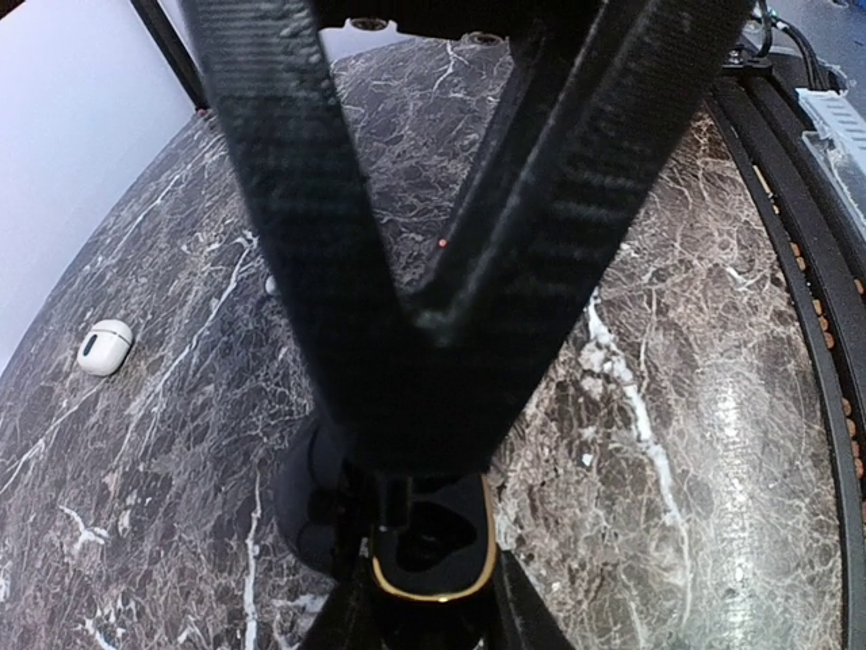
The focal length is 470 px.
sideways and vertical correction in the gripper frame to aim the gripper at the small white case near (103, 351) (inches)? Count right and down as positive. (-9.3, 1.7)
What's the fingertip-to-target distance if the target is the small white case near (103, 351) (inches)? 12.0
